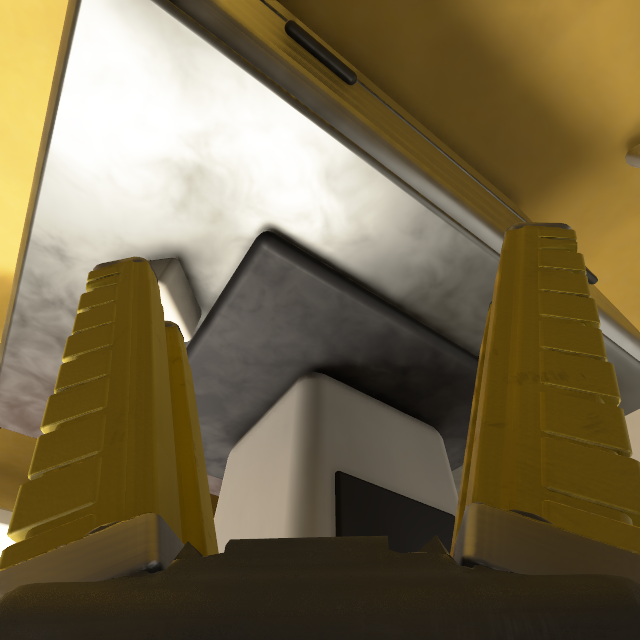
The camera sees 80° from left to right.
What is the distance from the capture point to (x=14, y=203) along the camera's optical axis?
1.163 metres

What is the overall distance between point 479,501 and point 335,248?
39.8 centimetres

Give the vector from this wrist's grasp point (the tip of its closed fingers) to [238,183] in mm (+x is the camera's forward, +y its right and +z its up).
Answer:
(249, -87, 131)

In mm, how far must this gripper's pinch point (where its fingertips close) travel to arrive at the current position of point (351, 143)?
279

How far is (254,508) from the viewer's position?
0.436 m

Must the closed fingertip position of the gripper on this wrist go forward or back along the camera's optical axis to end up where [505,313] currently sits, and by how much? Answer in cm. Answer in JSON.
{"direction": "back", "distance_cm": 5.4}

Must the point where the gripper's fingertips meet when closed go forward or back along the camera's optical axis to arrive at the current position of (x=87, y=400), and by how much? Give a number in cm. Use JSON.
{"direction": "back", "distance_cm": 6.4}

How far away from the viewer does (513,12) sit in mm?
856

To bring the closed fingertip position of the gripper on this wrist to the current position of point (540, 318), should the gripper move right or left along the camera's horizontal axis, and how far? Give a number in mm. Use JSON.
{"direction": "right", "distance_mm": 49}

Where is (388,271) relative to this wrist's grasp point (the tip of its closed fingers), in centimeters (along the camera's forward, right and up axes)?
(31.2, 8.0, 4.7)

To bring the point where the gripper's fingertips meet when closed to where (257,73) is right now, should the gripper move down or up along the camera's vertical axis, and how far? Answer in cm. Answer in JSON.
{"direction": "up", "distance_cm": 20.7}

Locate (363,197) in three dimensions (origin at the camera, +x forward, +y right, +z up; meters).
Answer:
(0.402, 0.046, 0.130)

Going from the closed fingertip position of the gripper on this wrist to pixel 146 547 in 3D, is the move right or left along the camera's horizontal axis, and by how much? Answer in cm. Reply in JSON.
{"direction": "left", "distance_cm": 2.8}

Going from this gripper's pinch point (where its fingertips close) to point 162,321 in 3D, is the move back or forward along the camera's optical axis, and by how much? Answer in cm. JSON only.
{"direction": "back", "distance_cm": 2.5}

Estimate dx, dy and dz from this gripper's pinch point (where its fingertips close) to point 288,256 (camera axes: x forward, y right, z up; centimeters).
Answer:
(27.0, -3.7, 5.8)

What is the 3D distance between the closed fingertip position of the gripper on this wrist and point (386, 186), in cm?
28.6

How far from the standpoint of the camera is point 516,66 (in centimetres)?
91.9

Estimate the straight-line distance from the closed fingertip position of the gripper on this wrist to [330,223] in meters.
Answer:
0.291

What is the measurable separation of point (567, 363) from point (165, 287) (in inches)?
15.85

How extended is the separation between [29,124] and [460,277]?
1.204 metres
